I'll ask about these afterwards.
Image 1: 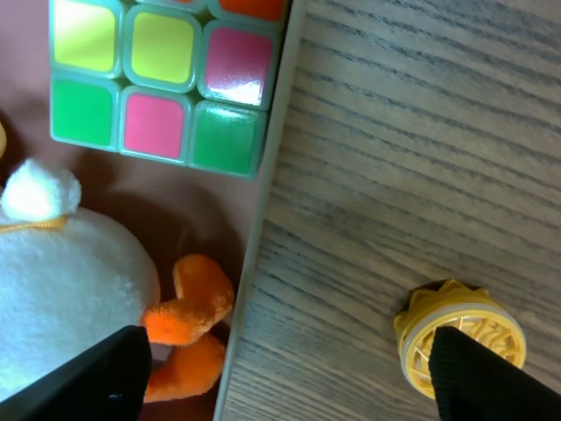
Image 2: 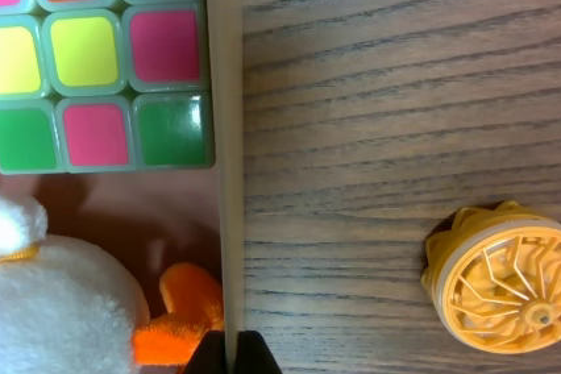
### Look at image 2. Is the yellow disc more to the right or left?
Right

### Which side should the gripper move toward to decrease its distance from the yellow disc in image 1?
Right

